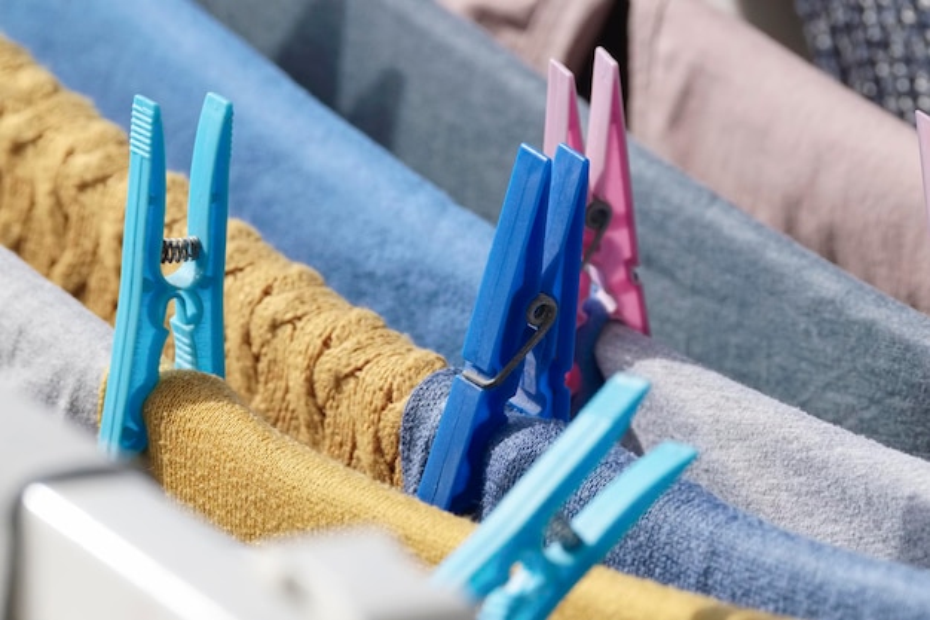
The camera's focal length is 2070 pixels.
which farther the blue clothespin at (516, 323) or the pink clothespin at (600, 185): The pink clothespin.
larger camera distance pixel (526, 34) or pixel (505, 299): Pixel (526, 34).
deeper of pixel (655, 274) and pixel (391, 365): Pixel (655, 274).
camera range to the teal clothespin at (177, 284): 42.4 cm.
